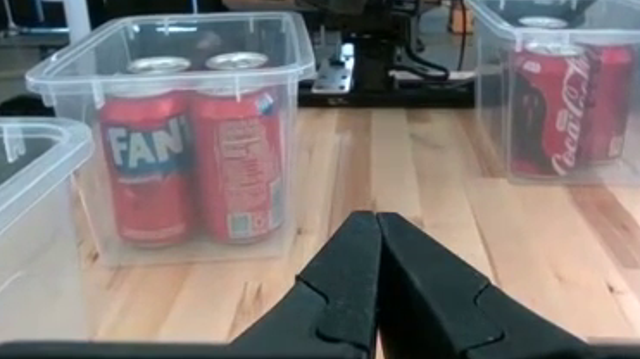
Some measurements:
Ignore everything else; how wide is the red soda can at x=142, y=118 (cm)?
Approx. 4.9 centimetres
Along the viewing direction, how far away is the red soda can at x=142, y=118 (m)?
Approx. 0.325 metres
